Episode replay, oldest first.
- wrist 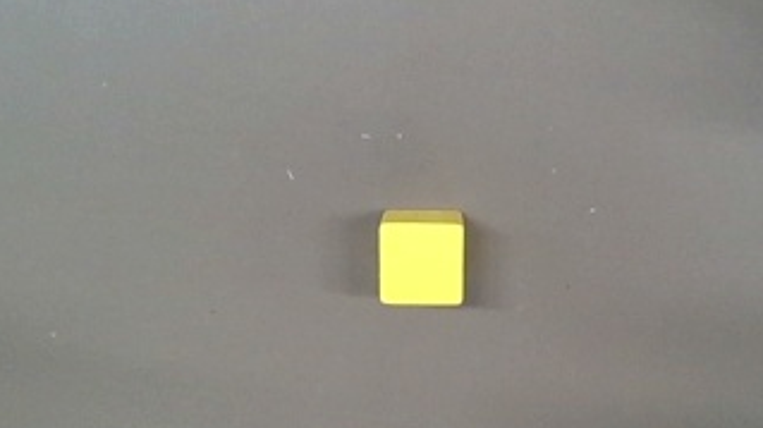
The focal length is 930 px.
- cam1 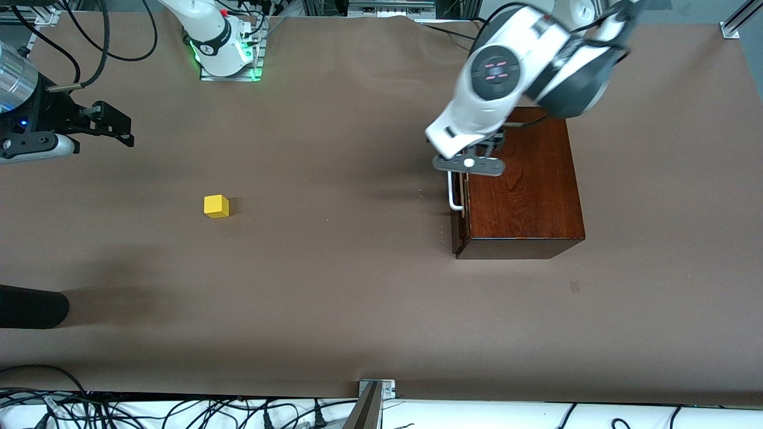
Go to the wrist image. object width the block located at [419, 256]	0.052 metres.
